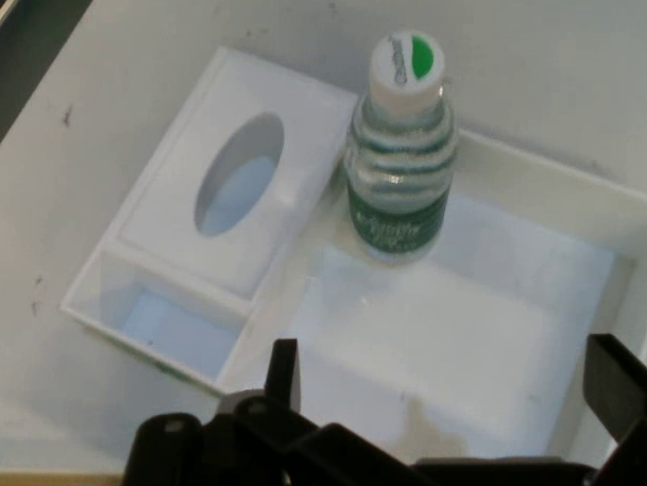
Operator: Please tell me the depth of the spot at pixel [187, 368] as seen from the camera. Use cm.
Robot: Roughly 34.8cm.
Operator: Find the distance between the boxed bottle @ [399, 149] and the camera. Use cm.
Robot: Roughly 30.7cm.
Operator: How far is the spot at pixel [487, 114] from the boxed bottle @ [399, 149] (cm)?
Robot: Roughly 20.0cm.
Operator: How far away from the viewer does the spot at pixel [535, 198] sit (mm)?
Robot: Roughly 415mm.
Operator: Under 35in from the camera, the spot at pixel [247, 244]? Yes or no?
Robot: Yes.
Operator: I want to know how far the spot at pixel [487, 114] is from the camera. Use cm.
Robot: Roughly 48.0cm.
